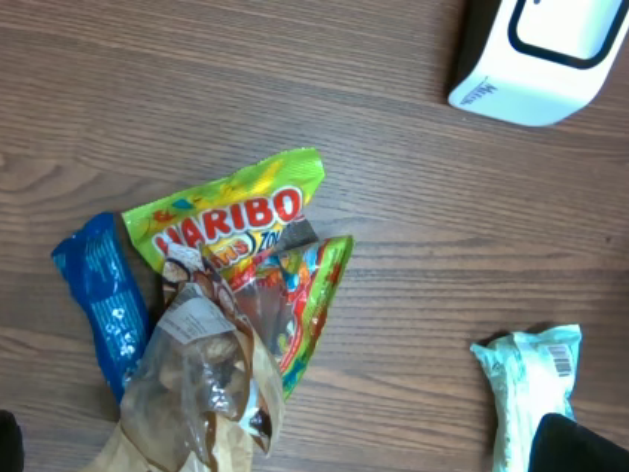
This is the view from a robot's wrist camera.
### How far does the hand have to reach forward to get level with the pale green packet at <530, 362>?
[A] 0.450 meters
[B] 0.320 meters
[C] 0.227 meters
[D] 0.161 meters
C

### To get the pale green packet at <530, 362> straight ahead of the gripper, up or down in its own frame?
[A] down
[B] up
A

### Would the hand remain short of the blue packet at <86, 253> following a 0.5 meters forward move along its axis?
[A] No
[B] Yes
A

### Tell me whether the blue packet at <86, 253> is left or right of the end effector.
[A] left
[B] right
A

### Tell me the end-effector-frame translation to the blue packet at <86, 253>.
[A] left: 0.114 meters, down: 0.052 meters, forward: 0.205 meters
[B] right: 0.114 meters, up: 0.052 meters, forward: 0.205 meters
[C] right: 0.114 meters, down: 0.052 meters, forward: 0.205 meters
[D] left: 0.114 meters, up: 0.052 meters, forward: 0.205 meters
A

